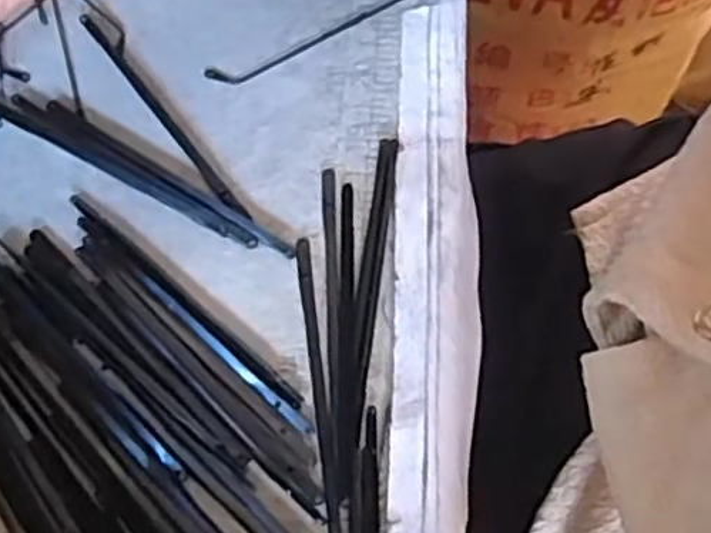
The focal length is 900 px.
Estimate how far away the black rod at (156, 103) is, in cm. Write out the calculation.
Opposite edges: (89, 10), (249, 220)
Physical size ≈ 8.9 cm
Size in the image = √((249 − 89)² + (220 − 10)²) = 264 px
Depth = focal length × physical size ÷ size in the image = 900 × 8.9 ÷ 264 = 30.3 cm
